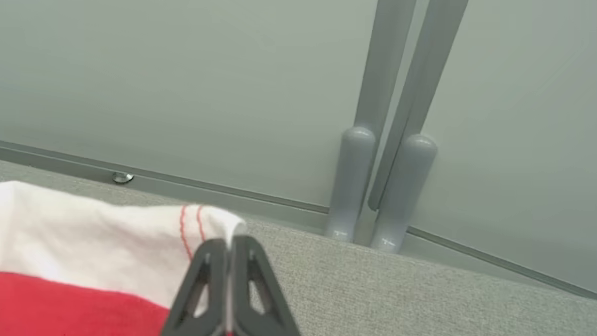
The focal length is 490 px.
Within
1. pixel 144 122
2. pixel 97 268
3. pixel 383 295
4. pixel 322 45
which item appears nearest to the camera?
pixel 97 268

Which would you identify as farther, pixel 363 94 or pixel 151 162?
pixel 151 162

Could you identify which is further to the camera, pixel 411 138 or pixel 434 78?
pixel 411 138

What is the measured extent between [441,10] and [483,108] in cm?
12.2

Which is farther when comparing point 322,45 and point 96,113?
point 96,113

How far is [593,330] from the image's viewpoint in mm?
333

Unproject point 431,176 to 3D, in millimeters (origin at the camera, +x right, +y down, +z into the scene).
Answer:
(162, 12, 651)

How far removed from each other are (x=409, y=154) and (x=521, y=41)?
0.562ft

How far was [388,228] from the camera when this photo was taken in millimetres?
721

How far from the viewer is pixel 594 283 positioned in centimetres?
70.7

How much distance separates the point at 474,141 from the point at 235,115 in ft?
0.923

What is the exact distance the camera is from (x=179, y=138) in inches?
27.28

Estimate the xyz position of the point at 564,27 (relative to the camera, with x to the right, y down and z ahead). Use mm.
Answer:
(232, -123, 491)

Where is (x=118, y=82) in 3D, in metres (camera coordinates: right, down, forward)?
(-0.237, -0.115, 0.640)

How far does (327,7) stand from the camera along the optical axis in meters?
0.518

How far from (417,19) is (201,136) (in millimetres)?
313

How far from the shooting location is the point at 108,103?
2.201 ft

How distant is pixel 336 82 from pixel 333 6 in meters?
0.090

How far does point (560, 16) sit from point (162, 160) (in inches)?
20.11

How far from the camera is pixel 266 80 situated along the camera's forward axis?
594 mm

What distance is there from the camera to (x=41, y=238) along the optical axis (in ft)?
0.437

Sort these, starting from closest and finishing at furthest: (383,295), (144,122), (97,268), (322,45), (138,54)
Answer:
(97,268) → (383,295) → (322,45) → (138,54) → (144,122)

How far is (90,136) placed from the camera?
0.730m
